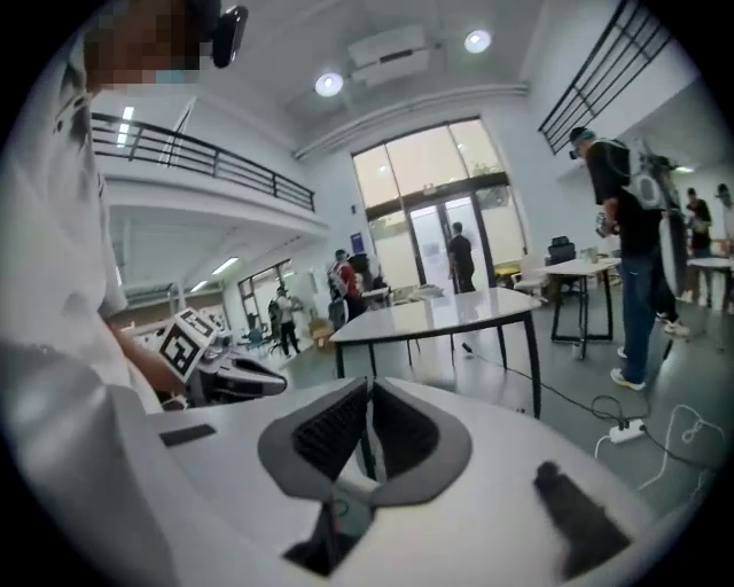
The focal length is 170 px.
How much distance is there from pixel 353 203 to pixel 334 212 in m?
0.596

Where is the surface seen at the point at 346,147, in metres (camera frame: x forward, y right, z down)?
(3.995, -0.653, -4.160)

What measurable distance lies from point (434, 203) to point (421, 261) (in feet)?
4.834

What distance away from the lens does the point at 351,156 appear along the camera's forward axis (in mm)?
4149

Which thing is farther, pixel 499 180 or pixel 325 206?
pixel 325 206

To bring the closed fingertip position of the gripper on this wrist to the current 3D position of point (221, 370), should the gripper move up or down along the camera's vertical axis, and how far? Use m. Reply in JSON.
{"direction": "down", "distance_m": 0.060}

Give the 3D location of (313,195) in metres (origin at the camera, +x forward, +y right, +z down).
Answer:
(4.493, -1.637, -2.879)

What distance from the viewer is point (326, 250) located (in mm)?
4606

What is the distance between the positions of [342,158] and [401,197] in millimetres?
2131

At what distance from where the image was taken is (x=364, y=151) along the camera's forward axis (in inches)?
160.45

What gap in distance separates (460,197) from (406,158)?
68.55 inches

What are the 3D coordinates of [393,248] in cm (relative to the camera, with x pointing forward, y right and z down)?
(427.0, 60.4, -117.3)

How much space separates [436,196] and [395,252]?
172.2 cm

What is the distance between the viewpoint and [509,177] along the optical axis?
2937 mm

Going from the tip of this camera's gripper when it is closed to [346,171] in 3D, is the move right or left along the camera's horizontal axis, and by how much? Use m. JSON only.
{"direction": "left", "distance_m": 0.629}

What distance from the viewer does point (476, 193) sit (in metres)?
3.387

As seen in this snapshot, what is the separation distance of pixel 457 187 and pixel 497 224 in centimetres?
128.3

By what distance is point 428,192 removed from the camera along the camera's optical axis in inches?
145.11

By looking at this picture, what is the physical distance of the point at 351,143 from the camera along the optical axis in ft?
12.807

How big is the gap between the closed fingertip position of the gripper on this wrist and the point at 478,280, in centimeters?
450.8

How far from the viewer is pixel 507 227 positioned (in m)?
3.297

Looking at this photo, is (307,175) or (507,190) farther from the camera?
(307,175)

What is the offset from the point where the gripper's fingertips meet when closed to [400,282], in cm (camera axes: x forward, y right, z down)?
(423.3, 78.8, -35.5)

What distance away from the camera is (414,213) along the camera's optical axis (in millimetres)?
3969
